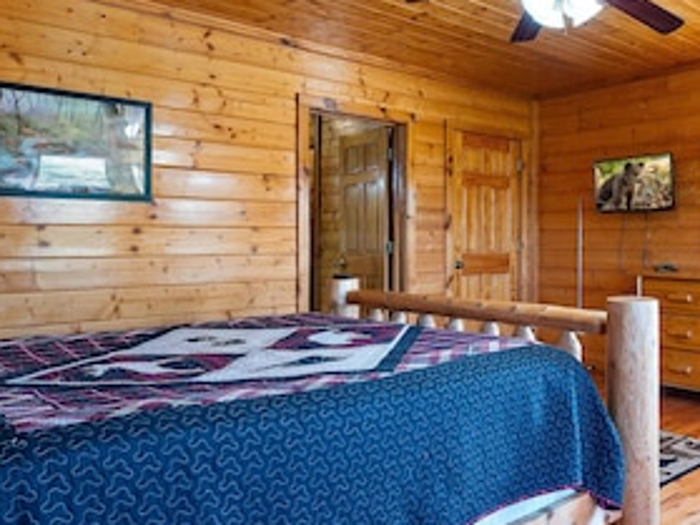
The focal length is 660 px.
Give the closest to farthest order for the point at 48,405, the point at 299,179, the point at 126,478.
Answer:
1. the point at 126,478
2. the point at 48,405
3. the point at 299,179

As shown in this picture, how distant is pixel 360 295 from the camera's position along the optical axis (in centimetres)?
341

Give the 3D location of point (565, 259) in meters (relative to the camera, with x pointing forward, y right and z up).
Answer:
(5.45, 1.89, 0.02)

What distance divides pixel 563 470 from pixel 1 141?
314 cm

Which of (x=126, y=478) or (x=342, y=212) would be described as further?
(x=342, y=212)

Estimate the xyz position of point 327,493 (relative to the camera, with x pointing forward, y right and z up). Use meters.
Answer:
(1.60, -0.03, -0.53)

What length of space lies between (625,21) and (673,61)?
1047 millimetres

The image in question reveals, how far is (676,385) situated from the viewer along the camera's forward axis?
4.16m

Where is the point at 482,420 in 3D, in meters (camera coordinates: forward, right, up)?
(1.86, 0.39, -0.45)

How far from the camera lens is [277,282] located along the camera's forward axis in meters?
4.50

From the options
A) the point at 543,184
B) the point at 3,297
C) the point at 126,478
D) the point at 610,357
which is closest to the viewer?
the point at 126,478

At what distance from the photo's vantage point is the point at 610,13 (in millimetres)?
3493

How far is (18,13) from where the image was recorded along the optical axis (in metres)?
3.76

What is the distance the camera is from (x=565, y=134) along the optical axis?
5410mm

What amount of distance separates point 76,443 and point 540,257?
15.8ft

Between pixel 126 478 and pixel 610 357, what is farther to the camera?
pixel 610 357

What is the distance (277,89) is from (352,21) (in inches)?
27.5

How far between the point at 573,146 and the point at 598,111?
0.38 m

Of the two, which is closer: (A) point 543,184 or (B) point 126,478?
(B) point 126,478

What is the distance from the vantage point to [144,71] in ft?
13.3

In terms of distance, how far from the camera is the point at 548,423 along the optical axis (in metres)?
2.01

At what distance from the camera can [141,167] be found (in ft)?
13.3

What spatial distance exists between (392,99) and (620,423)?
331 cm
